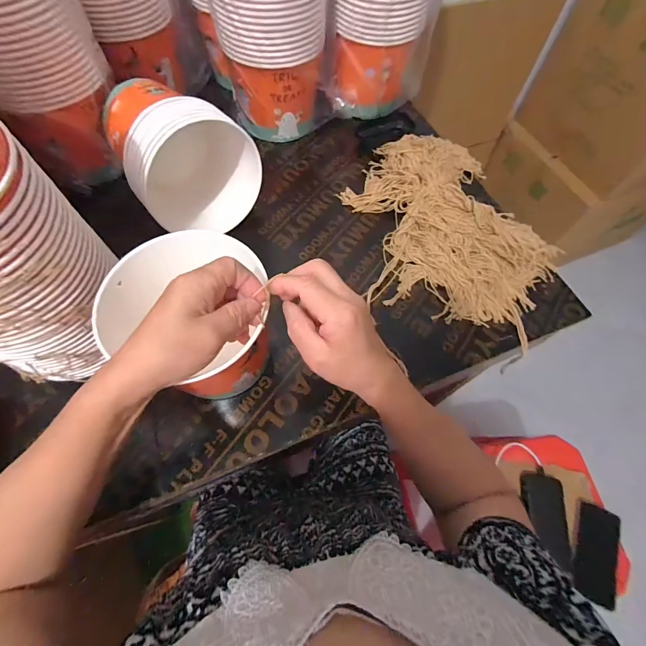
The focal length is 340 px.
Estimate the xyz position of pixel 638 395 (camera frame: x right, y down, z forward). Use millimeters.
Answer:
(1144, 263, 1225)

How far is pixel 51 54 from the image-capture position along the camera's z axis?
414 millimetres

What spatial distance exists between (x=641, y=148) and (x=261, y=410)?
126.5 cm

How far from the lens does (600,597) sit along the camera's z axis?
0.603 metres

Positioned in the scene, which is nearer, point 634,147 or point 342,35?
point 342,35

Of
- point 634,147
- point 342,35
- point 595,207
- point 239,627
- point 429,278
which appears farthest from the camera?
point 595,207

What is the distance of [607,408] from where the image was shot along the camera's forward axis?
1338 millimetres

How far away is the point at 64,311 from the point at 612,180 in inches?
56.20

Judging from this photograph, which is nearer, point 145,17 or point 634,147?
point 145,17

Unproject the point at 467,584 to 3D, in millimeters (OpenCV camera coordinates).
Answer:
(108, 195, 252)

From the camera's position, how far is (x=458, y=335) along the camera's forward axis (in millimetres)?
464

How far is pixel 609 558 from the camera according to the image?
62.1cm

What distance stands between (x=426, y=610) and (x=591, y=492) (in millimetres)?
666

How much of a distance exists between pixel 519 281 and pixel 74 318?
1.840 ft

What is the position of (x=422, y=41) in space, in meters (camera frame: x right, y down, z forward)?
(0.173, -0.488, 0.586)

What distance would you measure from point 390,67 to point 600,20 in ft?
2.774

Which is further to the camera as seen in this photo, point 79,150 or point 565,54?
point 565,54

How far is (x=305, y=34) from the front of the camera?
486 millimetres

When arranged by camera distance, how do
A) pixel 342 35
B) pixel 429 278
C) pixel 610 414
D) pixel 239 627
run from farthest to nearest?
pixel 610 414, pixel 342 35, pixel 429 278, pixel 239 627

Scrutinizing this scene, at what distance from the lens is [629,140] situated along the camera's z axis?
0.967 meters

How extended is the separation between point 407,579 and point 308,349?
0.630 ft

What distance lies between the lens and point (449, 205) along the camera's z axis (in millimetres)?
513

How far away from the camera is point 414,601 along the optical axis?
240 millimetres
